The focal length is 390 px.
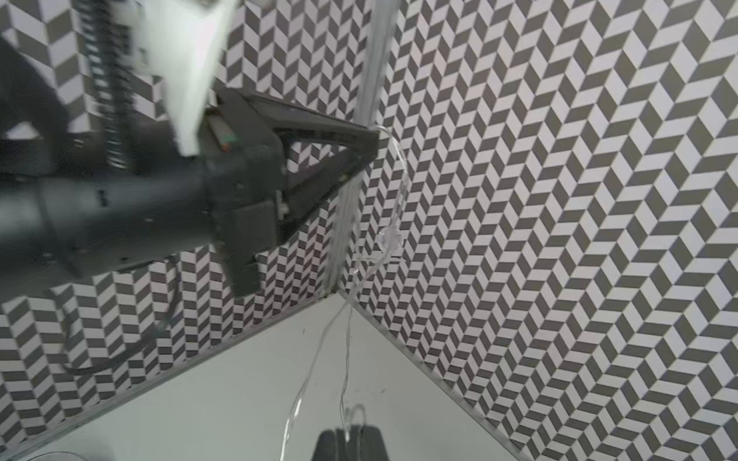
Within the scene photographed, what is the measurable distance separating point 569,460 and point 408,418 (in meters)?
0.242

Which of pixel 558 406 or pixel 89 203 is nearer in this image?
pixel 89 203

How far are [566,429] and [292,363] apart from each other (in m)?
0.450

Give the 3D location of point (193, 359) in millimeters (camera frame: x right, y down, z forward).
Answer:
(-326, 223, 687)

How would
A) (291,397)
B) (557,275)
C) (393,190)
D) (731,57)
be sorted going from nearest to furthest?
(731,57) < (557,275) < (291,397) < (393,190)

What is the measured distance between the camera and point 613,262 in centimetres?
55.8

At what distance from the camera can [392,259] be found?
81.0 cm

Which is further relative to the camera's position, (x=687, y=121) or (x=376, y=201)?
(x=376, y=201)

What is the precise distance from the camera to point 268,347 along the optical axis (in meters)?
0.760

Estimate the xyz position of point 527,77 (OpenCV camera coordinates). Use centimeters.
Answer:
(20.6, -19.1, 55.9)

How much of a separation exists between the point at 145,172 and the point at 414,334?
724 millimetres

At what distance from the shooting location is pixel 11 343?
444mm

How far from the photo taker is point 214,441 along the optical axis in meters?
0.582

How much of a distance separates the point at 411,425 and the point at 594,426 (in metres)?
0.268

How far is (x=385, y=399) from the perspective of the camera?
74.5 cm

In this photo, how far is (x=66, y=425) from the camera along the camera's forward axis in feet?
1.806

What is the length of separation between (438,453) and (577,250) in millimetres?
379

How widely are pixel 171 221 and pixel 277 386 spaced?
61.0 centimetres

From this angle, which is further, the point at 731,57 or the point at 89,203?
the point at 731,57

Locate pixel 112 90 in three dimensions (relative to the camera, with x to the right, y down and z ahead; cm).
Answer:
(-9.2, -4.7, 12.7)

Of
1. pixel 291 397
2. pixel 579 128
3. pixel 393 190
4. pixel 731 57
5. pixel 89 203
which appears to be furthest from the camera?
pixel 393 190

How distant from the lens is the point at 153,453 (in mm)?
538

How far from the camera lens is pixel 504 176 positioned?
0.615 metres
